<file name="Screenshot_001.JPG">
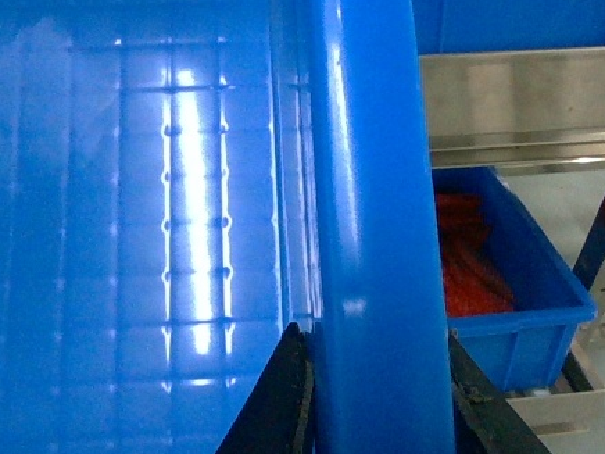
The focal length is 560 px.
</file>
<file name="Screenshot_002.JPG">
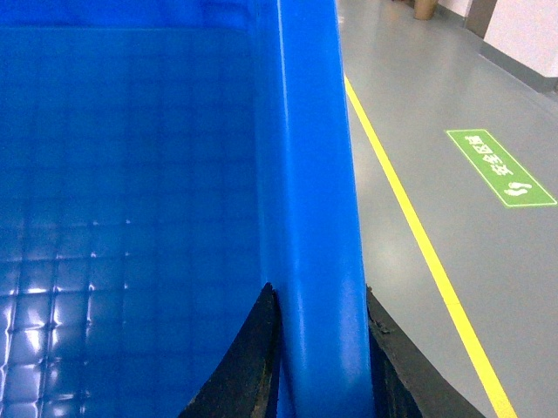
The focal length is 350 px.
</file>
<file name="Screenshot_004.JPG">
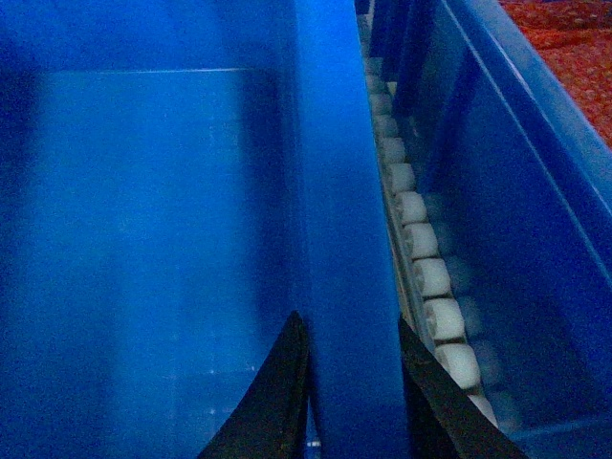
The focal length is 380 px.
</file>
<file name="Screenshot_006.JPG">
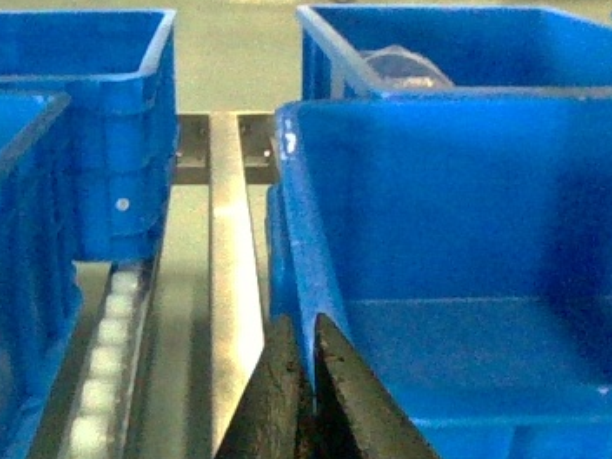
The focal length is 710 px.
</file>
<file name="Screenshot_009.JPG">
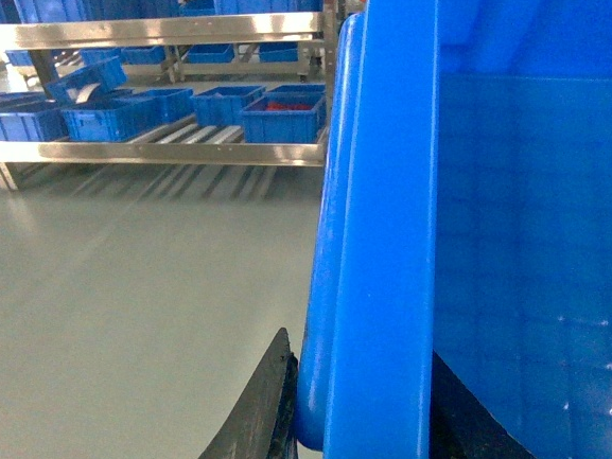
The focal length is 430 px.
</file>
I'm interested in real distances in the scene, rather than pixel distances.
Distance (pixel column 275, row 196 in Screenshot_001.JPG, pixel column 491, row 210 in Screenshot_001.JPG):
0.802 m
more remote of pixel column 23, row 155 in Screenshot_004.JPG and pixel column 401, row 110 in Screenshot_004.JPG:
pixel column 401, row 110 in Screenshot_004.JPG
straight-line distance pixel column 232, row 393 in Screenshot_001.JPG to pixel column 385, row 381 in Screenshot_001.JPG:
0.158 m
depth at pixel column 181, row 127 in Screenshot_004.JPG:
0.263 m
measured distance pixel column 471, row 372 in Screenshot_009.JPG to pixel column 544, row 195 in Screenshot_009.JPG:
0.108 m
